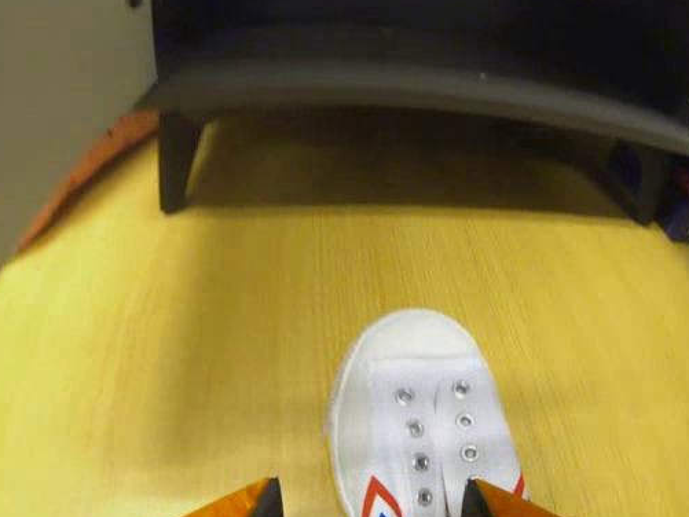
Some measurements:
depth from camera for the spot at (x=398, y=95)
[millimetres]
286

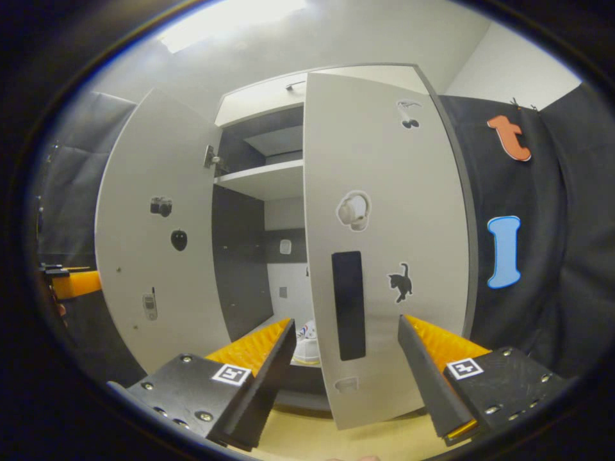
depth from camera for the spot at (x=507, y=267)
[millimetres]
462

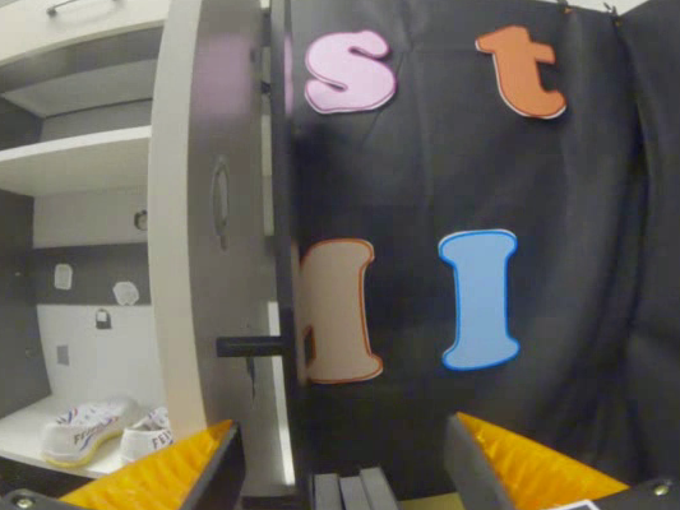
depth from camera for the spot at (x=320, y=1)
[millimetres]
765

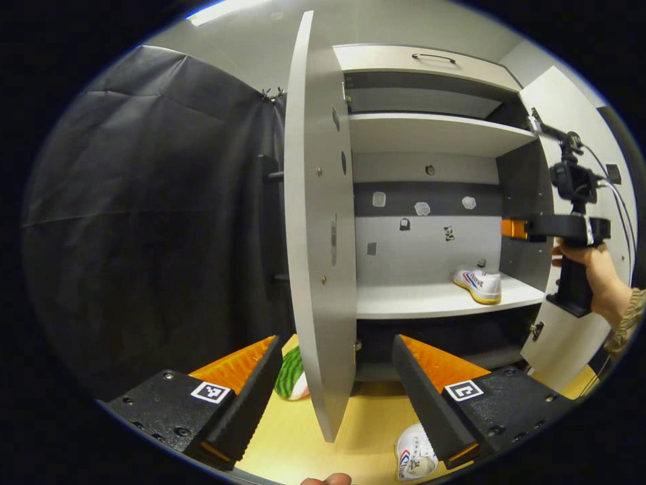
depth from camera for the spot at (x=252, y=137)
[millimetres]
828

